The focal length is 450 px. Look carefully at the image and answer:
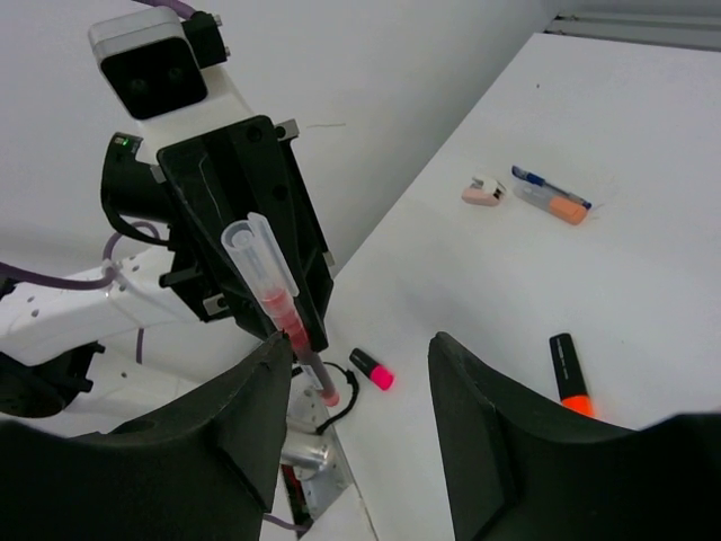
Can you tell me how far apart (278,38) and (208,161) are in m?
0.598

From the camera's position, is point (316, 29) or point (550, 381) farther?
point (316, 29)

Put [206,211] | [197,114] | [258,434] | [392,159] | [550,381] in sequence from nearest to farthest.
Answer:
1. [258,434]
2. [206,211]
3. [197,114]
4. [550,381]
5. [392,159]

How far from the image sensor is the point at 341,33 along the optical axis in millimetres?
745

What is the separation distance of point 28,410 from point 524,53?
2.809ft

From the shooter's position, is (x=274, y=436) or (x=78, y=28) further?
(x=78, y=28)

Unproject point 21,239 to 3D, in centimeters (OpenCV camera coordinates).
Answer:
(-54.2, -5.7, 68.5)

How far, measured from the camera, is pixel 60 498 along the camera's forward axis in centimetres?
4.0

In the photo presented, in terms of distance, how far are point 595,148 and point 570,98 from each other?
0.113m

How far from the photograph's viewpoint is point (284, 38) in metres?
0.719

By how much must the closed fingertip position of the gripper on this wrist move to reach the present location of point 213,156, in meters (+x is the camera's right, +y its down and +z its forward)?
(-0.075, -0.082, 0.074)

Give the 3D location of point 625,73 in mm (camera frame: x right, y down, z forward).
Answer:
(344, -270, 586)

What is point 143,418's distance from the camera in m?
0.079

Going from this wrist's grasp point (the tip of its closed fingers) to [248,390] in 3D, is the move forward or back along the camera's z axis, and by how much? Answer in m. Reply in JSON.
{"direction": "back", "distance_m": 0.055}

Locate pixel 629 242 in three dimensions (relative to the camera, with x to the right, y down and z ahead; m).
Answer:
(0.286, -0.036, 0.483)

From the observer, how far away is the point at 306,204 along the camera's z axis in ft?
0.833

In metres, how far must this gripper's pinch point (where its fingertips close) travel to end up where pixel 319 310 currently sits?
0.084

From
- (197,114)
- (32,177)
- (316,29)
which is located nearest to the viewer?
(197,114)

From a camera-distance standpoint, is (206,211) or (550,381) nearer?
(206,211)

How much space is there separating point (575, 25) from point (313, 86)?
44.3 centimetres

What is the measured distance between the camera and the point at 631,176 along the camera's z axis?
51.5cm

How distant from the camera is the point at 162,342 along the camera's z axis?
3.008ft

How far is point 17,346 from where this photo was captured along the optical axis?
38.3 centimetres

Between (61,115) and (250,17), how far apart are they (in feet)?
1.033

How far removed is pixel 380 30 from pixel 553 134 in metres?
0.358

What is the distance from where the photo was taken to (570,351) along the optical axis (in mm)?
467

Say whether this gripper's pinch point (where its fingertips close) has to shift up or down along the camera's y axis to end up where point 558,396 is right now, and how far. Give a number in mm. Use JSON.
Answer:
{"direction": "down", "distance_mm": 105}
